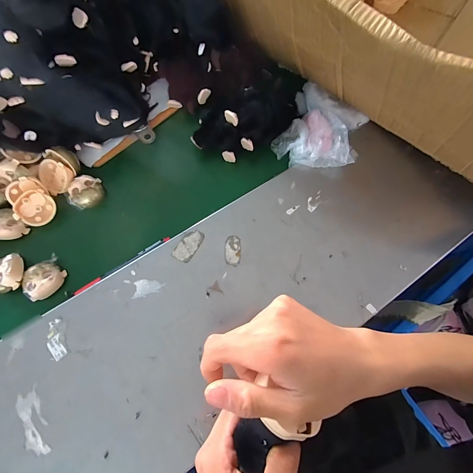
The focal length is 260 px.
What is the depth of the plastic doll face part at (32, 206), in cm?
37.9
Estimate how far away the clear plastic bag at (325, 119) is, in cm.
43.6
